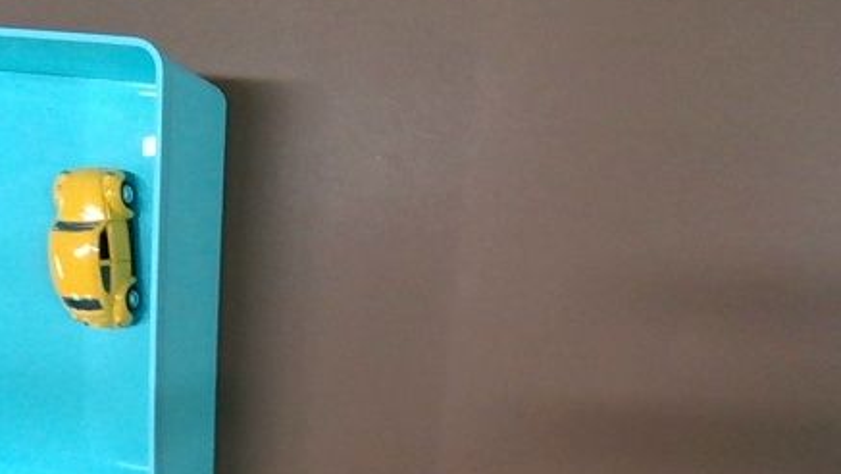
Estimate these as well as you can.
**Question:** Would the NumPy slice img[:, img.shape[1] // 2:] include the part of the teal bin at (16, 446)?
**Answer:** no

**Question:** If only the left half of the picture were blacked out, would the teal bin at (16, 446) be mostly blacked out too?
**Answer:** yes

